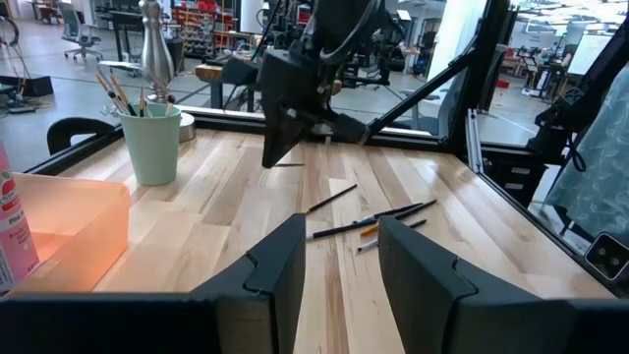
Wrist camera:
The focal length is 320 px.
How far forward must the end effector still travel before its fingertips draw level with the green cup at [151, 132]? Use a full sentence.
Along the tool axis, the green cup at [151, 132] sits beyond the tool tip by 13.1 in.
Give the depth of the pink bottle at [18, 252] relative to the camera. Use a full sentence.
Along the camera's viewing axis, the pink bottle at [18, 252] is 10.2 in out.
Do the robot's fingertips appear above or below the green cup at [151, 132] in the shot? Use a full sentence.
The robot's fingertips appear below the green cup at [151, 132] in the shot.
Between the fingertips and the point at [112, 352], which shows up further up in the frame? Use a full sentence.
In the frame, the fingertips appear further up.
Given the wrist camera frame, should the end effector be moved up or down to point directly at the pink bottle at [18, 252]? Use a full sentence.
To point straight at the pink bottle at [18, 252], the robot's hand shifts in its camera picture down.
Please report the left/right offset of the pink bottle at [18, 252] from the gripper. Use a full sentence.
The side-to-side move that centers the gripper on the pink bottle at [18, 252] is 10.1 in left.
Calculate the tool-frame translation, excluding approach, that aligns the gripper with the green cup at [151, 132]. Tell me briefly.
Move 9.3 in left and 1.2 in down.
